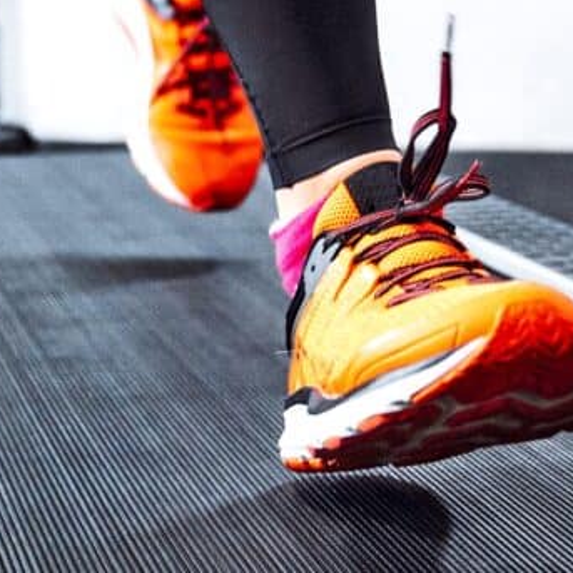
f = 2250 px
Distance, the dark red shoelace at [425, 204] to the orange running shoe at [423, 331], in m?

0.12

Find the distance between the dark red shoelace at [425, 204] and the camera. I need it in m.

1.26

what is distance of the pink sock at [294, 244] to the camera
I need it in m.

1.33

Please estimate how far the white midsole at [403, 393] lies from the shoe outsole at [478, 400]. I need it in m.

0.04

